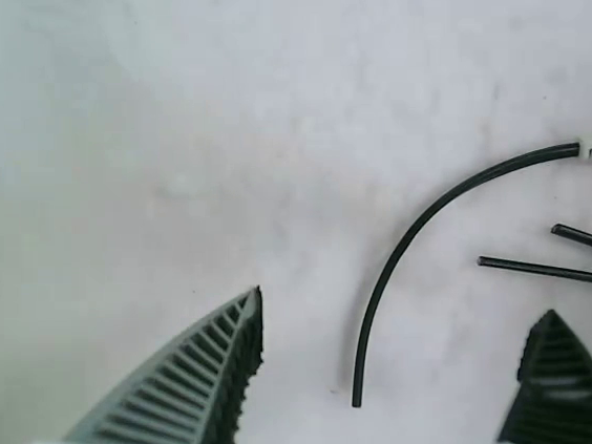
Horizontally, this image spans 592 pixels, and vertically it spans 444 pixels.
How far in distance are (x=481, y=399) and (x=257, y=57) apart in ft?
0.461

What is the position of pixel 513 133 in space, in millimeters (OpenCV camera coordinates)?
(74, -30, 163)

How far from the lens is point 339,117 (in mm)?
166

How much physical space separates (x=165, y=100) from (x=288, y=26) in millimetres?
51

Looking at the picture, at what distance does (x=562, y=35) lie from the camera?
0.164 meters

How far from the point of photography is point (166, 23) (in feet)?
0.557

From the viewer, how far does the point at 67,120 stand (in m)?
0.170

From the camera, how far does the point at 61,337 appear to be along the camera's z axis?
0.167 metres

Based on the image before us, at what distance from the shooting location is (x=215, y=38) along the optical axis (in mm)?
169

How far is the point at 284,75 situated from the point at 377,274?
0.253ft

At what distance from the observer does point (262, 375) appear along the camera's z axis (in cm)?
16.4

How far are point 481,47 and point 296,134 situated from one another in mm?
70

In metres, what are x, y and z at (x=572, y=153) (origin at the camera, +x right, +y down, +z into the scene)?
(0.092, -0.023, 0.159)

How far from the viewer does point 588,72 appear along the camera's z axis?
0.535ft
